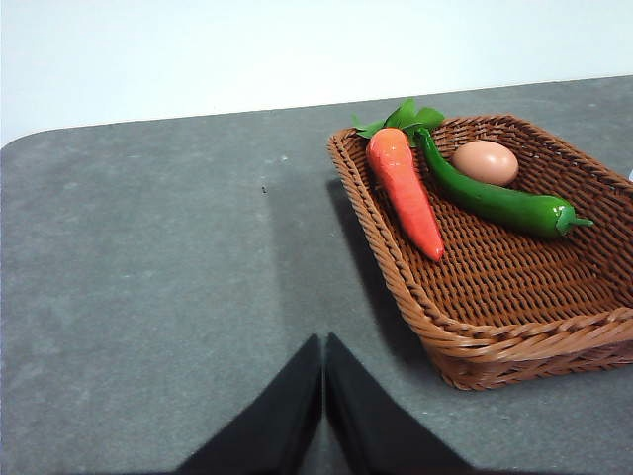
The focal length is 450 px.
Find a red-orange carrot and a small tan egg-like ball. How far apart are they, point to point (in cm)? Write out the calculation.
Red-orange carrot: at (390, 155), depth ≈ 38.6 cm
Small tan egg-like ball: at (485, 160), depth ≈ 40.9 cm
Offset in the image plane ≈ 8.9 cm
Depth offset = 40.9 - 38.6 = 2.3 cm
Total distance = √(offset in the image plane² + depth offset²) = √(8.9² + 2.3²) = 9.2 cm
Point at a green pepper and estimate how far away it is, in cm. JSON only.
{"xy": [537, 215], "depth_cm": 33.7}
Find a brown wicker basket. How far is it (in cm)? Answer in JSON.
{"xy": [515, 307], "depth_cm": 29.5}
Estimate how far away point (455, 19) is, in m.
0.711
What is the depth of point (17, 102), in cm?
66.7
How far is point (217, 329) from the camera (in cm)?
30.7
